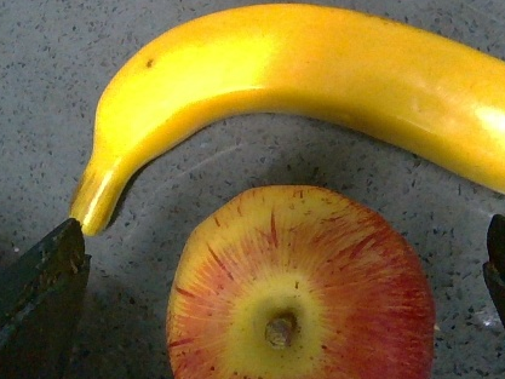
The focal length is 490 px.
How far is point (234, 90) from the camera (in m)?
0.172
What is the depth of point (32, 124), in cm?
22.6
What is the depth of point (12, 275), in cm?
7.8
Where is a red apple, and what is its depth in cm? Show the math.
Pixel: (298, 309)
Edges: (170, 295), (431, 295)
Size in the image = 431 − 170 = 261 px
Actual size ≈ 6.0 cm
Depth = focal length × actual size ÷ size in the image = 490 × 6.0 ÷ 261 = 11.3 cm
